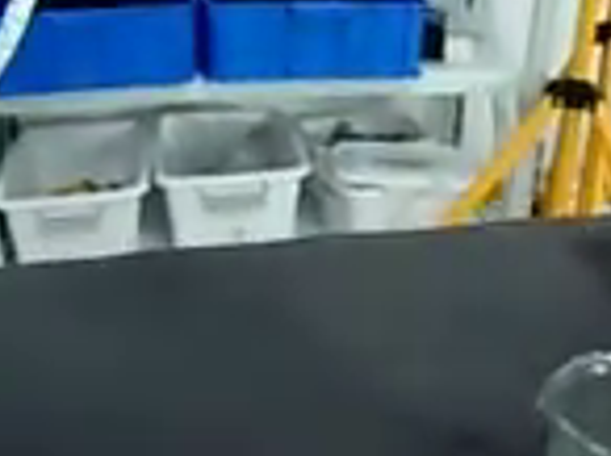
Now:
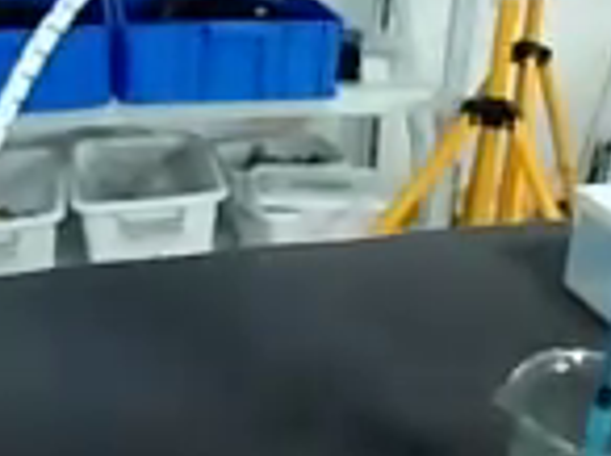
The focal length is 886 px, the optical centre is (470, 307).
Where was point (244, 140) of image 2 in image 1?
[328, 116]
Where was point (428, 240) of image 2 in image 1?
[497, 232]
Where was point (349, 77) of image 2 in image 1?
[433, 56]
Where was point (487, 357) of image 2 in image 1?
[542, 351]
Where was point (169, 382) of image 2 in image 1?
[233, 368]
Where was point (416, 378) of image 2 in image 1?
[471, 370]
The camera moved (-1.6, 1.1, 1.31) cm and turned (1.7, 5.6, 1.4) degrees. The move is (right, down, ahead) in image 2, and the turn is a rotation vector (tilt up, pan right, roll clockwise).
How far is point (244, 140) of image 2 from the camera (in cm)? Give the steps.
Match in image 1: (328, 116)
Lens distortion: too large to triangulate
Depth by eye ≈ 213.8 cm
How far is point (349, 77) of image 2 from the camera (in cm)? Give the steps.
Match in image 1: (433, 56)
Lens distortion: too large to triangulate
Depth by eye ≈ 176.0 cm
